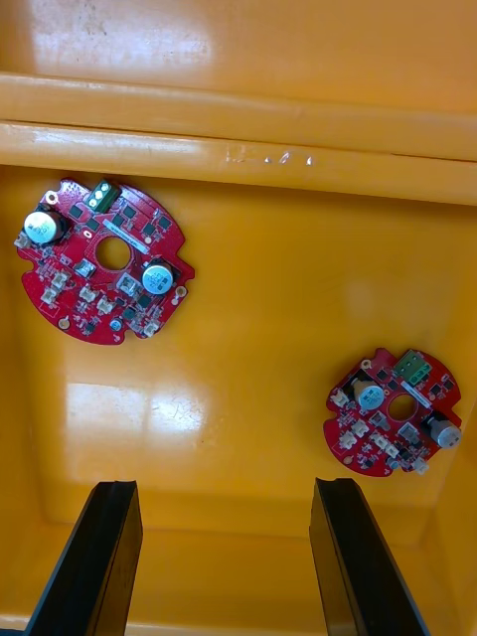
**Question:** Width across the red circuit board at pixel 437,388, please. [meters]
**Answer:** 0.090 metres

**Question:** I'd like the distance from the camera to the red circuit board at pixel 437,388. [meters]
**Answer:** 0.248 metres

